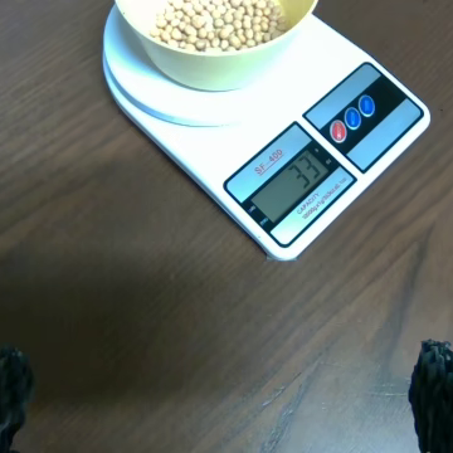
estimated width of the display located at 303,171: 2 centimetres
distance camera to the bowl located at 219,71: 22 centimetres
